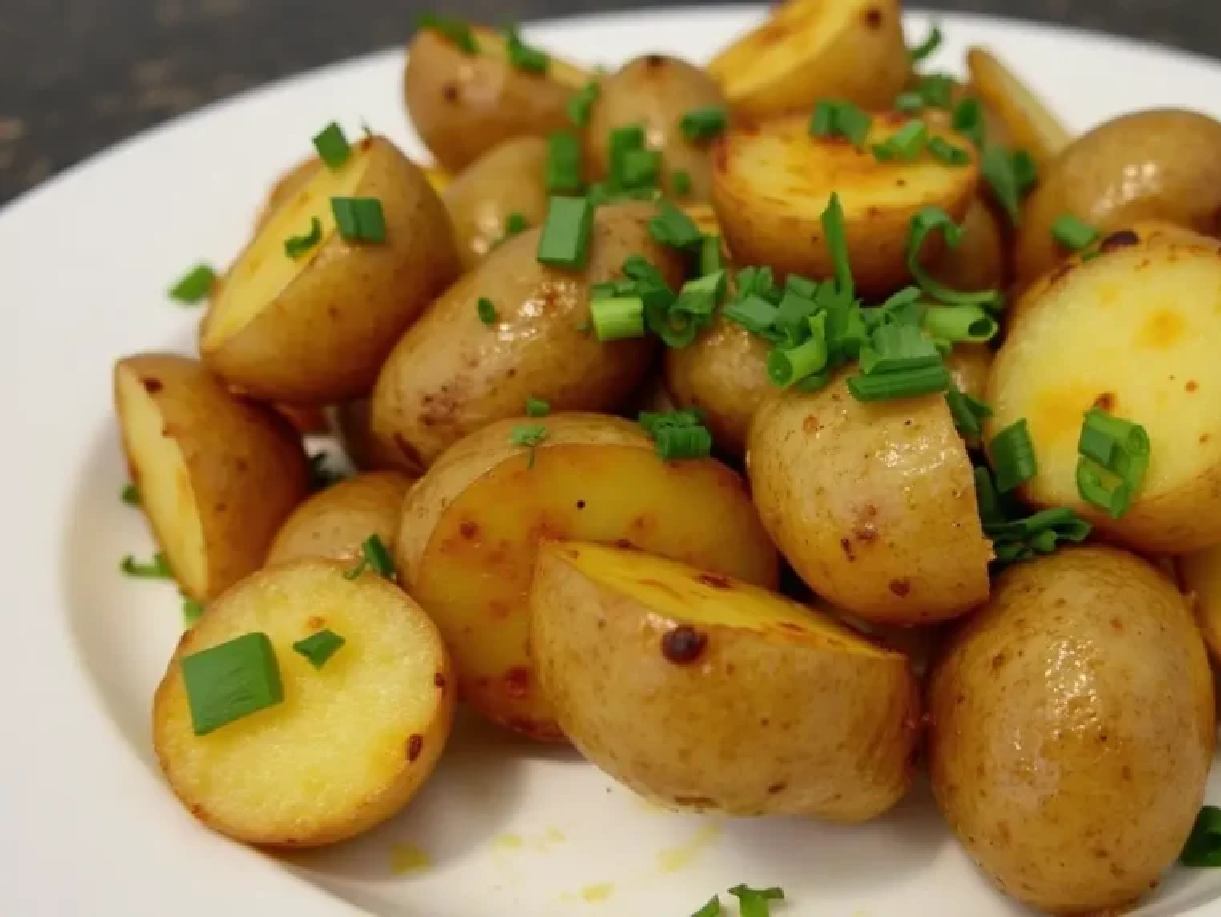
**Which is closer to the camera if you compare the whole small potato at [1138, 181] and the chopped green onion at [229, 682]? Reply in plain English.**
The chopped green onion sits closer.

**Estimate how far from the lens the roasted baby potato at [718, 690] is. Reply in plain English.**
Looks like 0.209 metres.

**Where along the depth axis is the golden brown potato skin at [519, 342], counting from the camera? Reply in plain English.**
Somewhere near 0.247 metres.

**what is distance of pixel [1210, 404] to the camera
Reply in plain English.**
Roughly 0.231 metres from the viewpoint.

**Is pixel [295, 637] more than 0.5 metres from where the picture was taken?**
No

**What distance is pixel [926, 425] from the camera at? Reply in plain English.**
Close to 0.222 metres.

